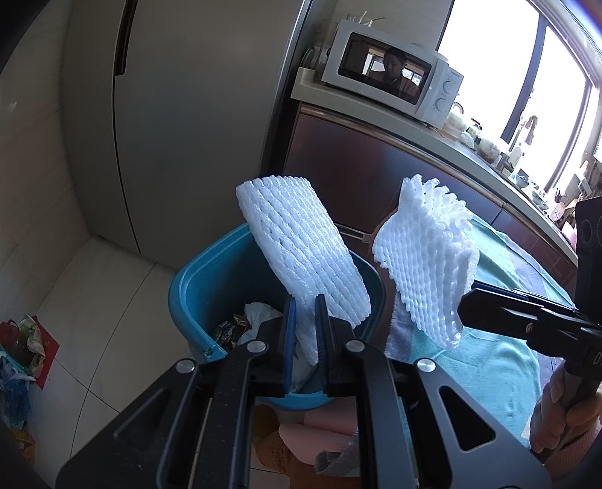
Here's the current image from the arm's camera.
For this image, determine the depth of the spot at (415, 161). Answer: 54.2 cm.
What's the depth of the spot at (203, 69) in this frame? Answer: 37.3 cm.
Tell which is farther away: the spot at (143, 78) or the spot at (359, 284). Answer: The spot at (143, 78).
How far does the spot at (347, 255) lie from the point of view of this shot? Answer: 16.6 cm.
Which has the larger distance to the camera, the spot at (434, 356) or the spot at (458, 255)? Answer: The spot at (434, 356).
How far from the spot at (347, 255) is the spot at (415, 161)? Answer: 51.4 cm.
